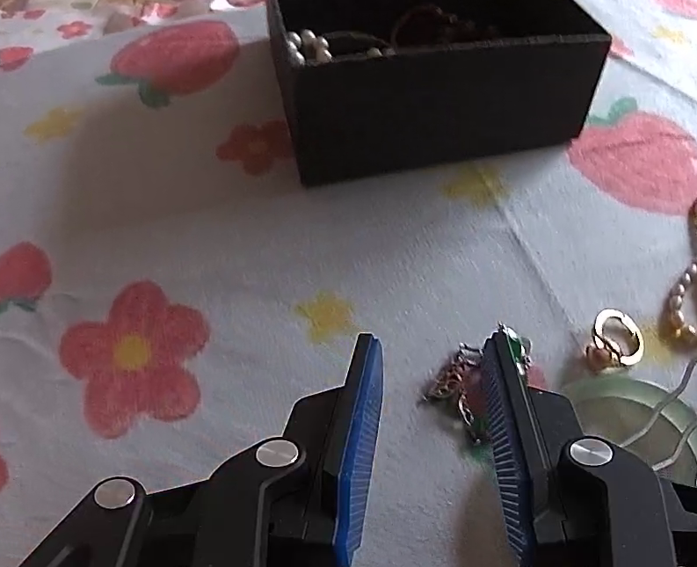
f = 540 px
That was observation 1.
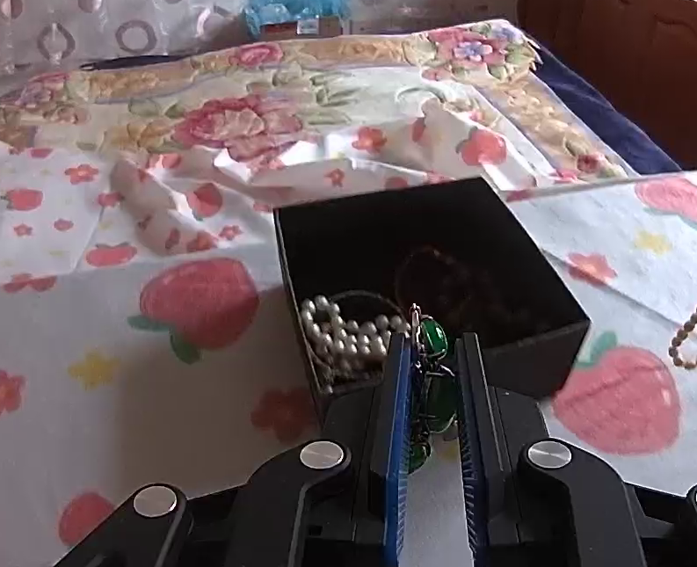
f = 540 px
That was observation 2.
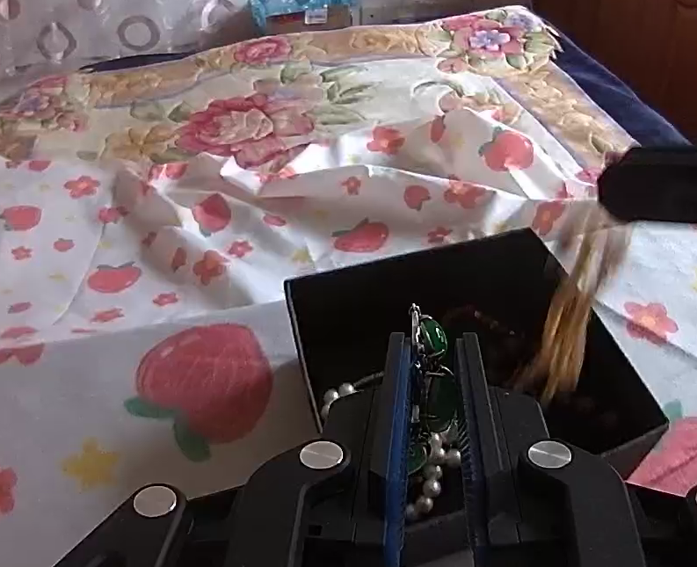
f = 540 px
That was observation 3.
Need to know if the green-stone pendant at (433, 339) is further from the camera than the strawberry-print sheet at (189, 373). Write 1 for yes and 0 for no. 0
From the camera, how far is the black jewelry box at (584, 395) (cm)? Approximately 22.6 centimeters.
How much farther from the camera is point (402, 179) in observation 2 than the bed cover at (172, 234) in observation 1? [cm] 58.1 centimeters.
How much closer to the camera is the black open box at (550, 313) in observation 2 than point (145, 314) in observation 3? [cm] 36.2 centimeters.
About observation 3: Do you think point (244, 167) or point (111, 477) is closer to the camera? Point (111, 477).
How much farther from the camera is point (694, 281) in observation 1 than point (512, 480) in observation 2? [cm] 9.8 centimeters.
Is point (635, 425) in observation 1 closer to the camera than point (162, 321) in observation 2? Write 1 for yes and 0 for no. 1
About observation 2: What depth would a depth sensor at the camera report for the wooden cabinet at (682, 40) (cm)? Approximately 126.4 centimeters.
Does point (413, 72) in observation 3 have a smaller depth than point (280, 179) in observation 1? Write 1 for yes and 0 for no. 0
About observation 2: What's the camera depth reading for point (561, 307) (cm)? Approximately 24.9 centimeters.
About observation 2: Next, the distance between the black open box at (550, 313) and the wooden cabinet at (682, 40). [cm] Approximately 152.3 centimeters.
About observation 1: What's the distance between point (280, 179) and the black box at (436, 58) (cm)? Approximately 7.9 centimeters.
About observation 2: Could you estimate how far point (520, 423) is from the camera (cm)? Approximately 9.3 centimeters.
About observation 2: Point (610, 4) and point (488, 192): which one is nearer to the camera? Point (488, 192).
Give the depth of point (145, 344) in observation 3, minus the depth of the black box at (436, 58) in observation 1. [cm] 12.8 centimeters.
